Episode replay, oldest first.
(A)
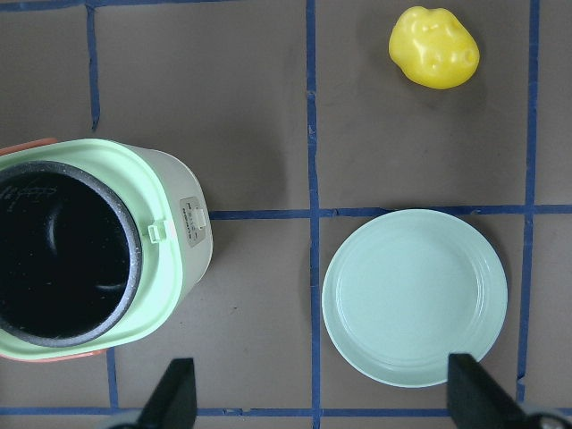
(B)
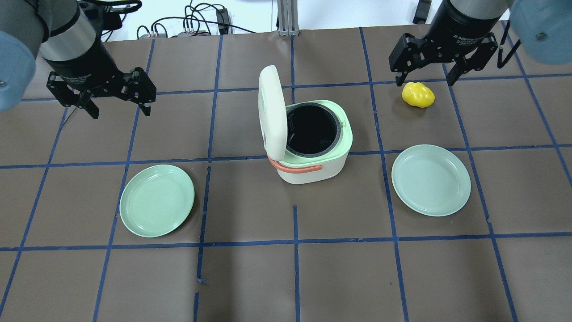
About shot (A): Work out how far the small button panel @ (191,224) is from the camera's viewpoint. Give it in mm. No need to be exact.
about 370 mm
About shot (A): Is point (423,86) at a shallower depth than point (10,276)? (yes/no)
no
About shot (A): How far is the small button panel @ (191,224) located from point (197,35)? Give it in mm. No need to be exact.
about 223 mm
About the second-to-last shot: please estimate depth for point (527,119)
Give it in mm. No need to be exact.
about 450 mm
